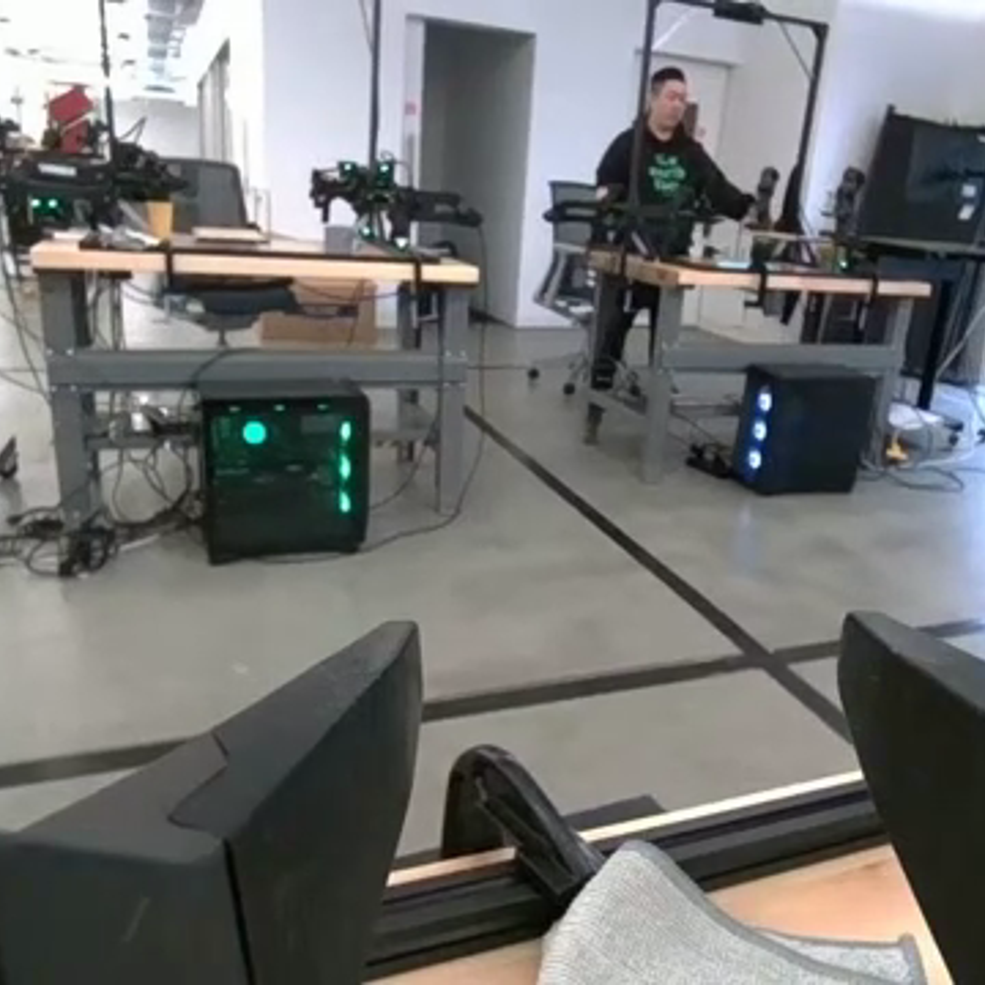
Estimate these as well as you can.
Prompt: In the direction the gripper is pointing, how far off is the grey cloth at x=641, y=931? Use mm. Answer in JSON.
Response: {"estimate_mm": 125}

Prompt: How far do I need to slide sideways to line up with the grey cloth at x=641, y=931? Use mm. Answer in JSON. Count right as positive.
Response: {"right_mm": 21}

